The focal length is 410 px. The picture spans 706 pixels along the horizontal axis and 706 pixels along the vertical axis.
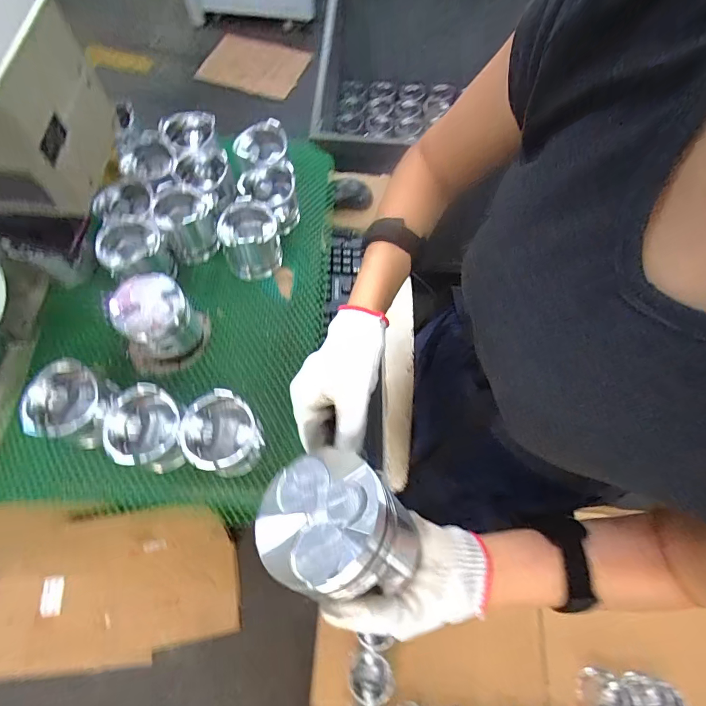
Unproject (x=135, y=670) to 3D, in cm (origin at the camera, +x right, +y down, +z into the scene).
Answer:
(-60.2, 87.8, 113.0)

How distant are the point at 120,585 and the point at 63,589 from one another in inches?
7.53

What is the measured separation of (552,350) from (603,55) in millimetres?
158

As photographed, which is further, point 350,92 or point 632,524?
point 350,92

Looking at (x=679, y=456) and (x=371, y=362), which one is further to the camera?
(x=371, y=362)

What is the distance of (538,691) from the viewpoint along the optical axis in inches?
37.27

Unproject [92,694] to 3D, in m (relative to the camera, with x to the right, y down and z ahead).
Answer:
(-0.714, 0.938, 1.122)

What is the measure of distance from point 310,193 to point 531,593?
0.704 metres

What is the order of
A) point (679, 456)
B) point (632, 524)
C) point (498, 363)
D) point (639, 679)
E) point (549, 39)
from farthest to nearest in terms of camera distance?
point (639, 679), point (632, 524), point (498, 363), point (549, 39), point (679, 456)

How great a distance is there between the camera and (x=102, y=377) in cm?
60.8

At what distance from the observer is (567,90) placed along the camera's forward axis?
23.3 cm

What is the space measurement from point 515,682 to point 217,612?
0.808 m

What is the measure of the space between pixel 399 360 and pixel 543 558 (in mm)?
447

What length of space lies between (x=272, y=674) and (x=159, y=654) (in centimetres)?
32.2

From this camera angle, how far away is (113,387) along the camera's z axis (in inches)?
24.21

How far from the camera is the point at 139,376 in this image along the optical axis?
62.5 centimetres

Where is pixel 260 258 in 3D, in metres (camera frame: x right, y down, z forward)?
(-0.146, -0.149, 0.647)

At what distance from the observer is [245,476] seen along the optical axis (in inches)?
22.20

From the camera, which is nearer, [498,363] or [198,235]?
[498,363]

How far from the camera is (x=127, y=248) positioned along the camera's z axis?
0.663 metres

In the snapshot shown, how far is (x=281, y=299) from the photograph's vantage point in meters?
0.668

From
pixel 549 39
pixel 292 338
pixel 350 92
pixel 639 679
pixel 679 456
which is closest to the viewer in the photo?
pixel 679 456

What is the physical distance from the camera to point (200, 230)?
2.139 feet
